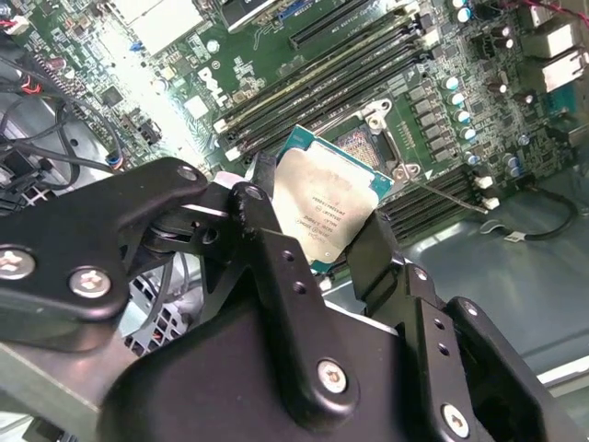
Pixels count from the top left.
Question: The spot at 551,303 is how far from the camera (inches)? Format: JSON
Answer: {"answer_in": 8.4}

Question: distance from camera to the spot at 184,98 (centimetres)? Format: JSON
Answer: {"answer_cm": 25.3}

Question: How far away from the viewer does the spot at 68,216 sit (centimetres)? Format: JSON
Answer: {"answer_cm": 7.0}

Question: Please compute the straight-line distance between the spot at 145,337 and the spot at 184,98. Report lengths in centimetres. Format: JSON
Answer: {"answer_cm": 19.6}

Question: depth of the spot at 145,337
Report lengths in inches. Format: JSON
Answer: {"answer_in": 11.9}

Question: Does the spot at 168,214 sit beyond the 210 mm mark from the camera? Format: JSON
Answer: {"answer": false}

